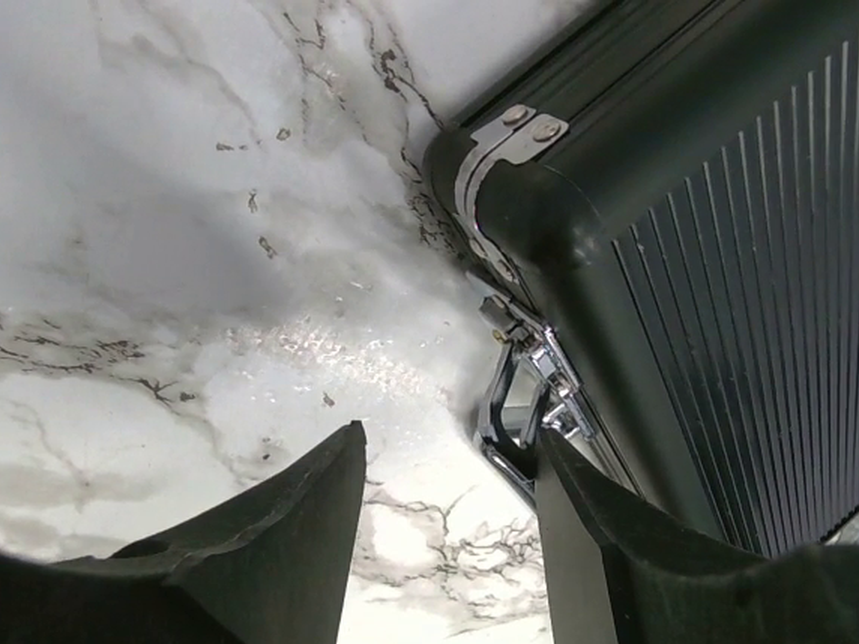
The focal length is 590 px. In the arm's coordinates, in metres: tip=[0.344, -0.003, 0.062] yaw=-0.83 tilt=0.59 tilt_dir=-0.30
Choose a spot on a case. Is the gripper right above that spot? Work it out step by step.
Case: at (699, 198)
Where the gripper would land: (377, 354)
Offset right in the image ≈ 0.050 m
Offset up in the image ≈ 0.060 m
Image right, in the arm's axes = (cos(yaw), sin(yaw)) = (cos(-0.83), sin(-0.83)) = (0.675, -0.738)
Image up, in the arm's axes = (-sin(yaw), cos(yaw)) = (0.738, 0.675)
Move = offset right · image right + offset up · image up = 0.050 · (0.675, -0.738) + 0.060 · (0.738, 0.675) = (0.078, 0.004) m
New position = tip + move = (0.344, -0.003) + (0.078, 0.004) = (0.422, 0.001) m
Distance to move = √(0.078² + 0.004²) = 0.078 m
Lined up (within 0.02 m)? 0.078 ≥ 0.02, so no
